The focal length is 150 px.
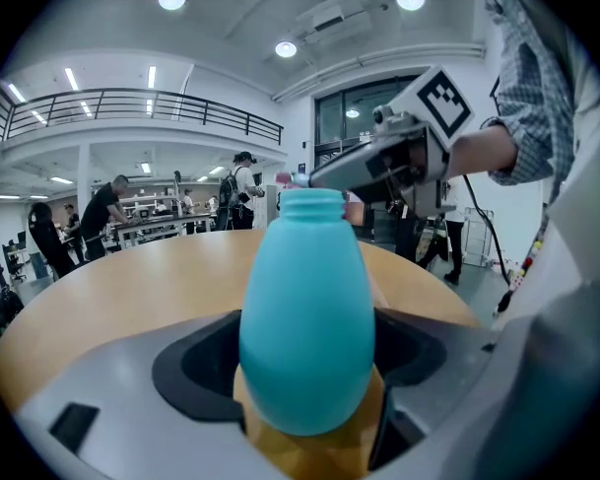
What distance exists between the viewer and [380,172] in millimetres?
119

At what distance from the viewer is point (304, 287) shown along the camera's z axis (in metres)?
0.067

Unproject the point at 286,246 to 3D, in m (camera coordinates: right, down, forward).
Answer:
(-0.007, 0.003, 0.072)

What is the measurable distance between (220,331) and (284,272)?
4.9cm

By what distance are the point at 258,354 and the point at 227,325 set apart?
0.024 metres

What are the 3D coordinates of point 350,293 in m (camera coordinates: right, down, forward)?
(0.025, 0.026, 0.069)

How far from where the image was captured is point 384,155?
109mm

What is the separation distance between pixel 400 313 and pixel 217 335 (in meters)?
0.106

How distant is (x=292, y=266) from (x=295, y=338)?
36 mm

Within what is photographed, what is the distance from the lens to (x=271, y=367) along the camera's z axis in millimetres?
65

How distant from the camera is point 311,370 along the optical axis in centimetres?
6.3

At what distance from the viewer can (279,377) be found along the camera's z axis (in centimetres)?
6.3

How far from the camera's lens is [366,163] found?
0.119 metres

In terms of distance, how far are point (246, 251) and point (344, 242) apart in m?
0.405

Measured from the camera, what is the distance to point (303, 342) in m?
0.064

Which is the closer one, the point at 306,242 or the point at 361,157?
the point at 306,242

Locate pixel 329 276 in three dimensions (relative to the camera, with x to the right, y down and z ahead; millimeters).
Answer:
(14, 17, 68)

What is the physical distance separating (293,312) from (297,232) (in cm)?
3.9

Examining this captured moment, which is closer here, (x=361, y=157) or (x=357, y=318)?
(x=357, y=318)

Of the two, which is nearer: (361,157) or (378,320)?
(378,320)

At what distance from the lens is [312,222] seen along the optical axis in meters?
0.075
